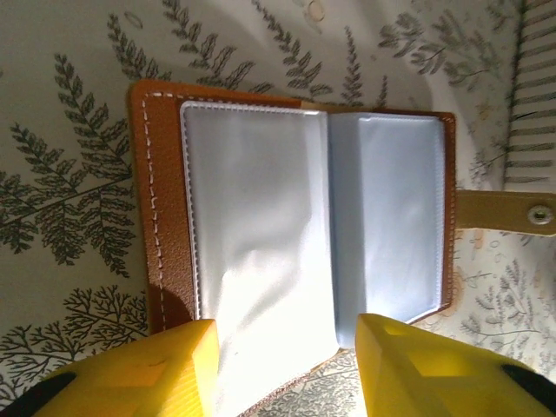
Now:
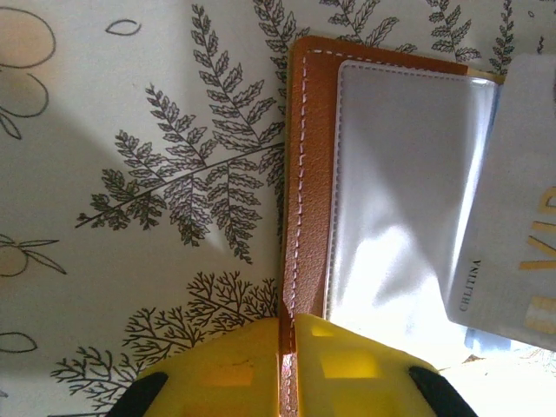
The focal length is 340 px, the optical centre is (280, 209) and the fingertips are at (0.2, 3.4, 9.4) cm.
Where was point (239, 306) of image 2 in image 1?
[118, 317]
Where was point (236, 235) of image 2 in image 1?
[111, 253]
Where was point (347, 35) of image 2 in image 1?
[206, 77]
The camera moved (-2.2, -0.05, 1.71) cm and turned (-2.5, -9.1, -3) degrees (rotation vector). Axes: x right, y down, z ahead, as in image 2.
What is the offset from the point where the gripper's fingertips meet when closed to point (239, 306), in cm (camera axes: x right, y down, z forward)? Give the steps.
Match in image 1: (118, 317)
Lens distortion: small
Without the rotation = (118, 317) rotated by (2.5, 9.1, 3) degrees = (177, 288)
Parallax in x = 177 - 239 = -62 px
Pixels from centre = 177 - 280 = -103 px
Depth = (focal length · move right - pixels from centre · move ahead) / parallax = (340 · (-2.2) - (-103) · 1.71) / (-62) = (-748 - (-176.13)) / (-62) = -571.87 / (-62) = 9.2 cm
Right of the camera = (x - centre x) · depth / focal length = (239 - 280) · 9.2 / 340 = -1.1 cm
Down from the camera = (y - centre y) · depth / focal length = (306 - 209) · 9.2 / 340 = 2.6 cm
From the fingertips = (right, down, depth) - fingertips = (-1.1, 2.6, 9.2) - (0.2, 3.4, 9.4) = (-1.3, -0.8, -0.2) cm
Would the fingertips close on that exact spot? yes
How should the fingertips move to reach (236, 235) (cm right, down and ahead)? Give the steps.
Match in image 1: (111, 253)
Lens distortion: small
Without the rotation = (111, 253) rotated by (2.5, 9.1, 3) degrees = (173, 229)
Parallax in x = 173 - 236 = -63 px
Pixels from centre = 173 - 280 = -107 px
Depth = (focal length · move right - pixels from centre · move ahead) / parallax = (340 · (-2.2) - (-107) · 1.71) / (-63) = (-748 - (-182.97)) / (-63) = -565.03 / (-63) = 9.0 cm
Right of the camera = (x - centre x) · depth / focal length = (236 - 280) · 9.0 / 340 = -1.2 cm
Down from the camera = (y - centre y) · depth / focal length = (235 - 209) · 9.0 / 340 = 0.7 cm
From the fingertips = (right, down, depth) - fingertips = (-1.2, 0.7, 9.0) - (0.2, 3.4, 9.4) = (-1.4, -2.7, -0.4) cm
Would the fingertips close on that exact spot? no
